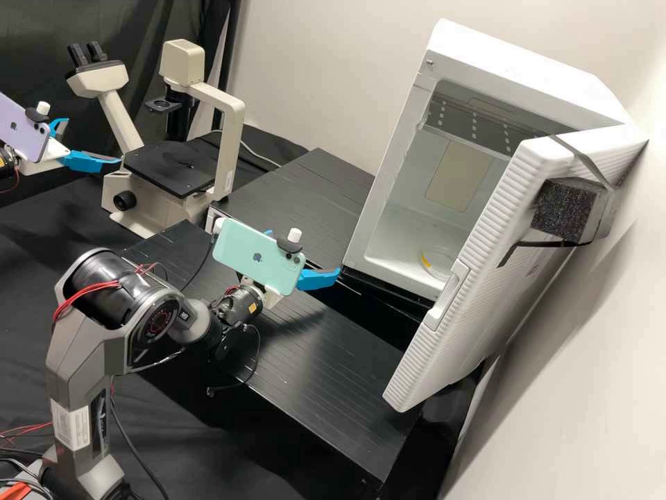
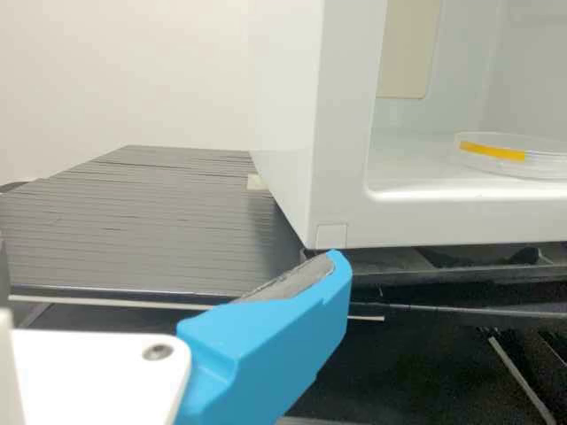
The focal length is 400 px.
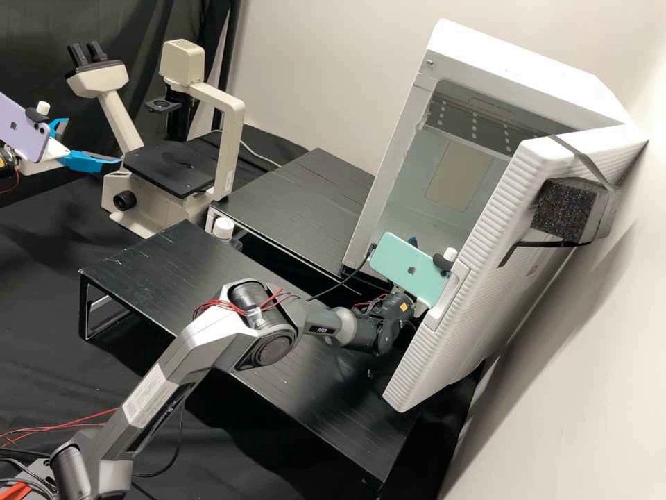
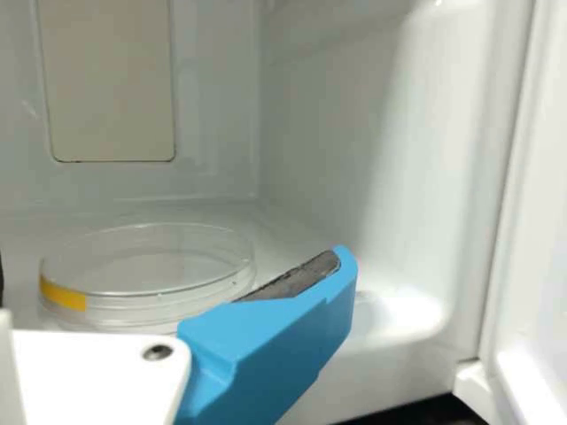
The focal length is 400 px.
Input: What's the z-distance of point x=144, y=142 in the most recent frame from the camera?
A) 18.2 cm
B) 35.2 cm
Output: B
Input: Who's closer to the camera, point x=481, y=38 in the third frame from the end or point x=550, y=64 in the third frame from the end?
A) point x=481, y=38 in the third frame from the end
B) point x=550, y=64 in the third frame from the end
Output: B
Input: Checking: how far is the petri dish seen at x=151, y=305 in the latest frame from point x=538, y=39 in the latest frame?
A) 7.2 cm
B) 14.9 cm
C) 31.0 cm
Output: B
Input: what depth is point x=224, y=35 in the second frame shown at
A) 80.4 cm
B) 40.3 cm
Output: A
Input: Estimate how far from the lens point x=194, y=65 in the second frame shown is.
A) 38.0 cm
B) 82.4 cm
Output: B
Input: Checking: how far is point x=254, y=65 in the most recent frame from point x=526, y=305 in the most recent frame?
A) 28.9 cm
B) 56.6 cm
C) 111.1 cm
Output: A
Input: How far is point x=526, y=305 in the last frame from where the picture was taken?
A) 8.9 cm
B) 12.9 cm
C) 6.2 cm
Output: B
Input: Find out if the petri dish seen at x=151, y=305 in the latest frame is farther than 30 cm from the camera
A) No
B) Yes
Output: A
